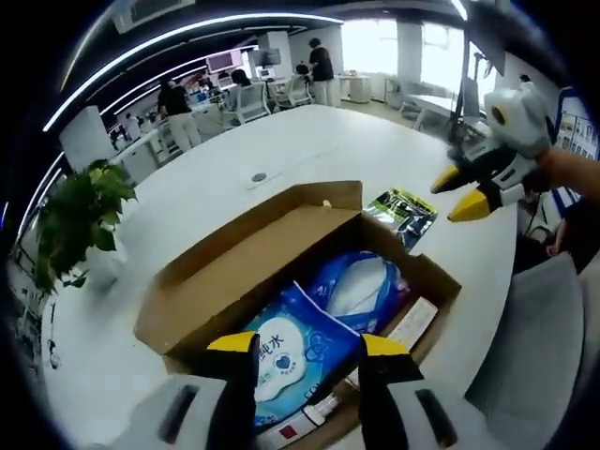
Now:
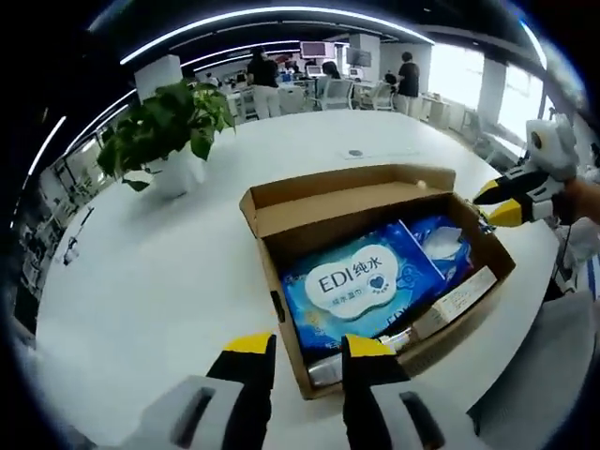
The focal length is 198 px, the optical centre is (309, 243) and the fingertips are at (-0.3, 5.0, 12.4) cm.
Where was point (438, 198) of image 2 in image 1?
[345, 225]
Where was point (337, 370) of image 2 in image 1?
[273, 442]
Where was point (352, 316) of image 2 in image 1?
[270, 396]
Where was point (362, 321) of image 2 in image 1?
[281, 399]
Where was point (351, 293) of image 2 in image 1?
[262, 378]
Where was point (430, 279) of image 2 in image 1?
[343, 343]
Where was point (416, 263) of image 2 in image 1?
[324, 329]
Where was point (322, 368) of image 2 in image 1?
[261, 442]
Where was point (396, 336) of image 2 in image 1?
[320, 402]
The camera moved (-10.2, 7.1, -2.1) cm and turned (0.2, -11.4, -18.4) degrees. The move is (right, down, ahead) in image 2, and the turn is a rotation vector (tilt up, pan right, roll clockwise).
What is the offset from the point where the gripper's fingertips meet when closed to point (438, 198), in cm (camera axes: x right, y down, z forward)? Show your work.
Match in image 1: (345, 225)
Lens distortion: too large to triangulate
Estimated depth ≈ 24.0 cm
Right of the camera ≈ 18.9 cm
Down from the camera ≈ -6.7 cm
Offset = (right, down, depth) - fingertips = (18.9, -6.7, 24.0) - (-0.3, 5.0, 12.4) = (19.2, -11.7, 11.6) cm
Between the fingers? no
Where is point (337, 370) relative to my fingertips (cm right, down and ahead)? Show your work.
Match in image 1: (273, 442)
Lens distortion: too large to triangulate
Estimated depth ≈ 15.7 cm
Right of the camera ≈ 2.6 cm
Down from the camera ≈ 11.9 cm
Offset = (right, down, depth) - fingertips = (2.6, 11.9, 15.7) - (-0.3, 5.0, 12.4) = (2.9, 6.9, 3.3) cm
Between the fingers? no
